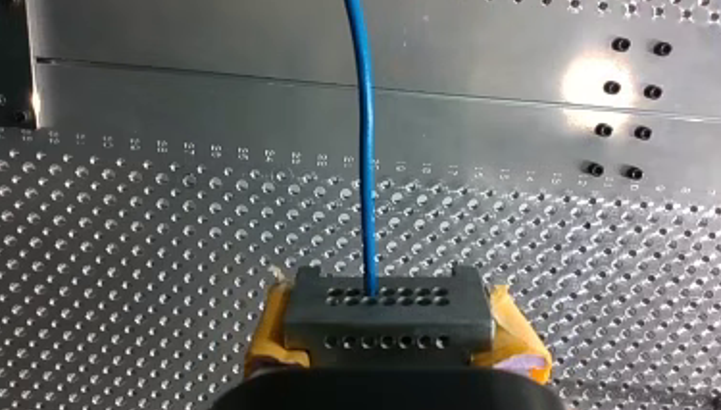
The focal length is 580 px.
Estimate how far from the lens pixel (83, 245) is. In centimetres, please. ~46.5 cm.
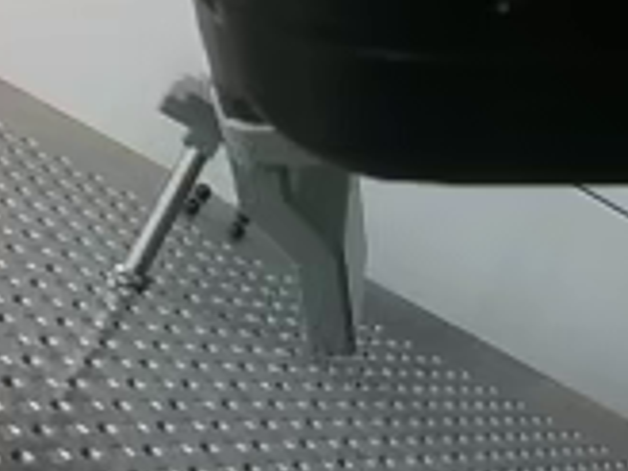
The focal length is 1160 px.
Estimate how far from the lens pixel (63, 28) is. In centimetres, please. ~118.3 cm.
